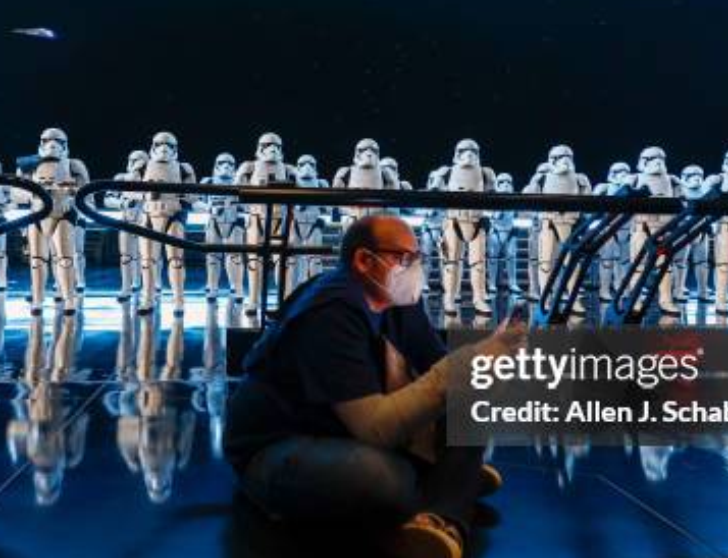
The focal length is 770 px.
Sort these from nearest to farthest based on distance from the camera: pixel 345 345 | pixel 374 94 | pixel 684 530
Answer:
pixel 345 345 < pixel 684 530 < pixel 374 94

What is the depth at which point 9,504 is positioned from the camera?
282 cm

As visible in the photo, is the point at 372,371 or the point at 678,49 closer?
the point at 372,371

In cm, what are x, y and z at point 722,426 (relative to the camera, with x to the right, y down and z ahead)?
(194, 79, 431)

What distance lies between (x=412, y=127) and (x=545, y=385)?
13083 mm

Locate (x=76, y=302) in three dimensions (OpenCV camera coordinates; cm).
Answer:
(-341, 27, 903)

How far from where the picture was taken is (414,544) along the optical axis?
2271mm

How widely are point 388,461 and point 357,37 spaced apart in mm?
14996

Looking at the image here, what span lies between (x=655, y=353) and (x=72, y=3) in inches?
567

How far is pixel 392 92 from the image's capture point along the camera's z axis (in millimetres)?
16496

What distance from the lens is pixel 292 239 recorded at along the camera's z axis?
1036 centimetres

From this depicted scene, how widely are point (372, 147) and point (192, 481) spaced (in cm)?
781

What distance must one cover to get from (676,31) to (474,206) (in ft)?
51.5

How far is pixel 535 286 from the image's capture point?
1117 cm

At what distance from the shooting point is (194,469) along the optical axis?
10.8ft

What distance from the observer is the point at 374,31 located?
16296mm

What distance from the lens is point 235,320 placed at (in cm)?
877

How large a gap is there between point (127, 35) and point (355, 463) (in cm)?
1513

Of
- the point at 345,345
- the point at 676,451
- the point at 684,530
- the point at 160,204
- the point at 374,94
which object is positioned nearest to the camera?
the point at 345,345

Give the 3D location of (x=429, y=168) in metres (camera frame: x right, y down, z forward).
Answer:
(1.42, -2.45, 16.83)

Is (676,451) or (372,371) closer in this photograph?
(372,371)

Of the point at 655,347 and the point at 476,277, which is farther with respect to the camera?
the point at 476,277

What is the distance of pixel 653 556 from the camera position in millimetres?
2518
